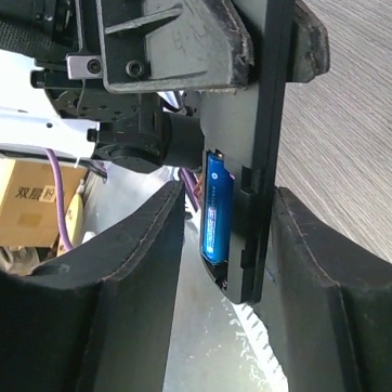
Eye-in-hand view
Operator: Give me the side offset to the blue battery at x=217, y=213, measured from the fingertips. Measure in cm. Tell me briefly.
Robot: Looks like 0.3 centimeters left.
